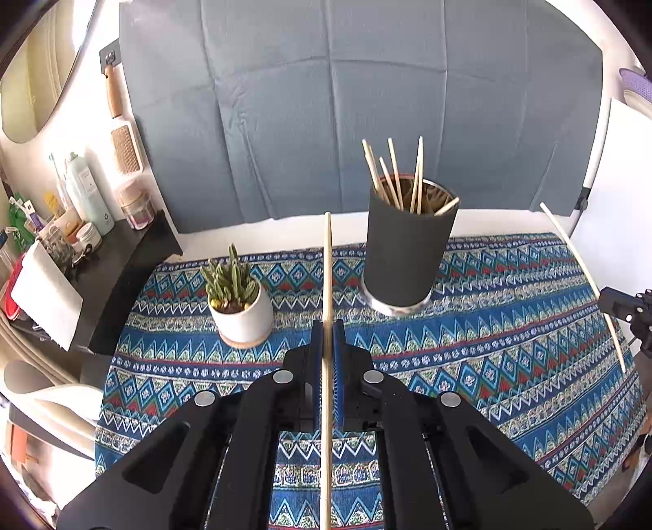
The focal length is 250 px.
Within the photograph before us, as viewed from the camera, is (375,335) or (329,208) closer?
(375,335)

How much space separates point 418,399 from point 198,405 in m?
0.071

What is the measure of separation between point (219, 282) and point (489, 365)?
362 millimetres

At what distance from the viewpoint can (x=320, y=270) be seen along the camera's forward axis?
0.410m

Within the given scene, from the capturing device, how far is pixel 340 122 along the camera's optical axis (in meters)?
0.381

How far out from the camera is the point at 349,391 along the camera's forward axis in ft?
0.241

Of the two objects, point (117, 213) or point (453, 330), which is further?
point (117, 213)

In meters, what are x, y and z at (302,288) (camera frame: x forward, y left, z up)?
(0.388, 0.036, -0.035)

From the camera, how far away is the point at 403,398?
67mm

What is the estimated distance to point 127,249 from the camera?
0.381 m

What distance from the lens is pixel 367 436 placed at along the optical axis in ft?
0.745

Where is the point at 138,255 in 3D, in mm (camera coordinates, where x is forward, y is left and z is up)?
(388, 362, 19)

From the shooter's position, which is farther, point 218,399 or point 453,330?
point 453,330

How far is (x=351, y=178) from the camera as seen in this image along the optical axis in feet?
1.510

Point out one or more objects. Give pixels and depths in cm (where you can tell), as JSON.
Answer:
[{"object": "white pot", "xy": [240, 310], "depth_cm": 28.4}, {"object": "grey backdrop", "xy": [346, 102], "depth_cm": 35.4}, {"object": "tall black holder", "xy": [403, 253], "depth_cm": 27.6}, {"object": "wooden chopstick", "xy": [327, 285]}, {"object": "patterned blue cloth", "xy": [488, 347], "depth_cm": 28.9}]

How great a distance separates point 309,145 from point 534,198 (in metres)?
0.602

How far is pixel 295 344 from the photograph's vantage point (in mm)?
319

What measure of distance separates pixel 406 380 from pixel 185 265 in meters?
0.424
